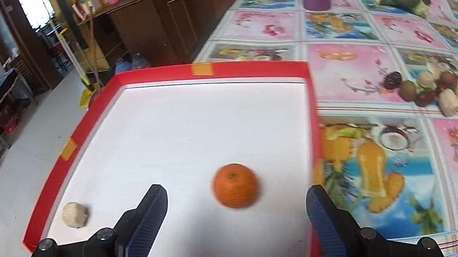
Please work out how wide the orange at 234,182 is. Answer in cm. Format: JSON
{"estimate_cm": 3.2}
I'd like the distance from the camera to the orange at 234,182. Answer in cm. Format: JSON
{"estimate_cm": 14.9}
